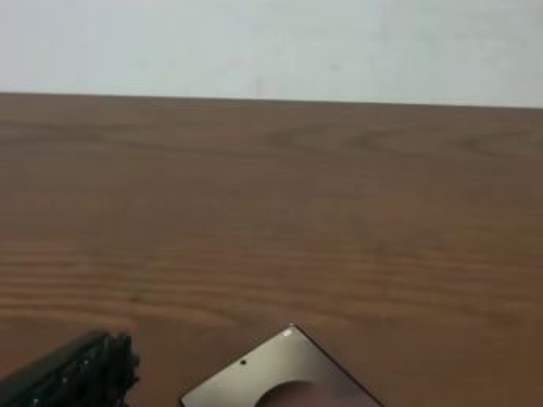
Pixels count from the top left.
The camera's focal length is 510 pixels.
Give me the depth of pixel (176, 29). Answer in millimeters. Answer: The camera is 579 mm from pixel (176, 29).
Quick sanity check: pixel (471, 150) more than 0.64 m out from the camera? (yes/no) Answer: No
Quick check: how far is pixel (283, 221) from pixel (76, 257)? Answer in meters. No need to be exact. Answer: Around 0.15 m, point to point.
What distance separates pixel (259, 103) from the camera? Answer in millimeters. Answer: Estimated at 605 mm.
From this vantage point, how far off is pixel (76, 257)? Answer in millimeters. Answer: 387 mm from the camera.
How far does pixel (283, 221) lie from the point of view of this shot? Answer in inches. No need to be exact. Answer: It's 16 in away.
